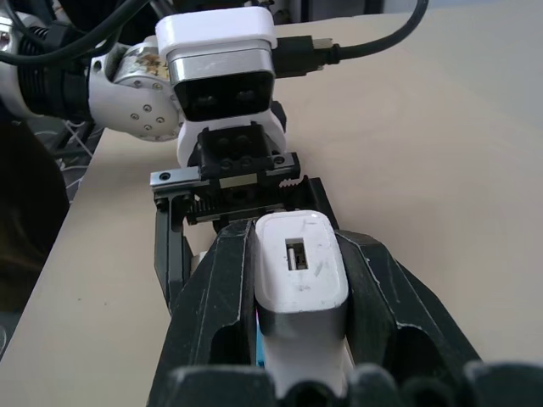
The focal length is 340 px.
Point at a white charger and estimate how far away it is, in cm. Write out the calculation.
Position in the image: (300, 277)
Edges: (258, 304), (346, 302)
Size in the image = √((346 - 258)² + (304 - 302)²) = 88 px
Actual size ≈ 1.9 cm
Distance from the camera = focal length × actual size / size in the image = 340 × 1.9 / 88 = 7.3 cm
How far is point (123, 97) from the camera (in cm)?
22.3
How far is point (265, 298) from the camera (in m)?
0.076
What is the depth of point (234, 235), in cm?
8.3
